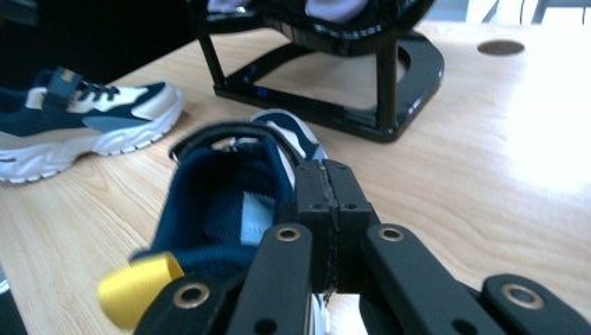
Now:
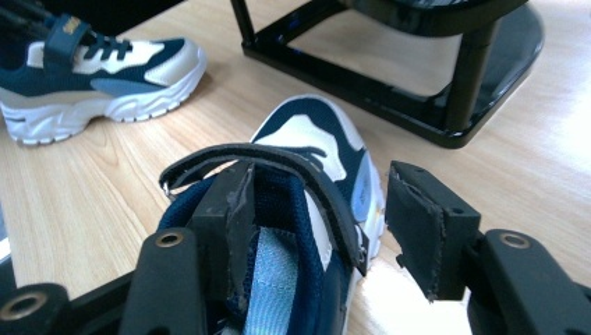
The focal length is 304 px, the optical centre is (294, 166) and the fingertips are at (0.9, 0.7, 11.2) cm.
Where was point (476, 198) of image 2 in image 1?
[408, 175]
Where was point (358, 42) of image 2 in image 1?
[310, 79]
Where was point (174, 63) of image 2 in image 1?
[158, 101]
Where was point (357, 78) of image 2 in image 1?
[311, 102]
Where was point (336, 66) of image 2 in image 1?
[294, 96]
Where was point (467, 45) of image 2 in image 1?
[381, 63]
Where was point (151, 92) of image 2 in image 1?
[137, 126]
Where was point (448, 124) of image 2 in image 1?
[381, 124]
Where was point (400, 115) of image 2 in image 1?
[346, 123]
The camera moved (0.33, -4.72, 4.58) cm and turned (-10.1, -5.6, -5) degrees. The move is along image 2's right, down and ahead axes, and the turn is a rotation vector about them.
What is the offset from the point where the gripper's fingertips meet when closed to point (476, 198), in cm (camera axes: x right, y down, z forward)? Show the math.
In image 1: (408, 175)
Lens distortion: small
With the camera's turn undone = (408, 175) rotated by (10.1, 5.6, 5) degrees = (445, 132)
Disparity in y = 132 - 198 = -66 px
Pixels from centre = 132 - 166 = -34 px
Depth = (focal length * move down - pixels from centre * move ahead) / disparity = (304 * (-4.72) - (-34) * 4.58) / (-66) = (-1434.88 - (-155.72)) / (-66) = -1279.16 / (-66) = 19.4 cm
Right of the camera = (x - centre x) * depth / focal length = (476 - 294) * 19.4 / 304 = 11.6 cm
Down from the camera = (y - centre y) * depth / focal length = (198 - 166) * 19.4 / 304 = 2.0 cm
Offset = (right, down, depth) - fingertips = (11.6, 2.0, 19.4) - (0.9, 0.7, 11.2) = (10.7, 1.3, 8.2) cm
Between the fingers? no
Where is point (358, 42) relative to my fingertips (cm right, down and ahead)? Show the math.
In image 1: (310, 79)
Lens distortion: small
With the camera's turn undone = (310, 79) rotated by (10.1, 5.6, 5) degrees = (353, 19)
Disparity in y = 19 - 42 = -23 px
Pixels from centre = 19 - 166 = -147 px
Depth = (focal length * move down - pixels from centre * move ahead) / disparity = (304 * (-4.72) - (-147) * 4.58) / (-23) = (-1434.88 - (-673.26)) / (-23) = -761.62 / (-23) = 33.1 cm
Right of the camera = (x - centre x) * depth / focal length = (358 - 294) * 33.1 / 304 = 7.0 cm
Down from the camera = (y - centre y) * depth / focal length = (42 - 166) * 33.1 / 304 = -13.5 cm
Offset = (right, down, depth) - fingertips = (7.0, -13.5, 33.1) - (0.9, 0.7, 11.2) = (6.1, -14.2, 21.9) cm
Between the fingers? no
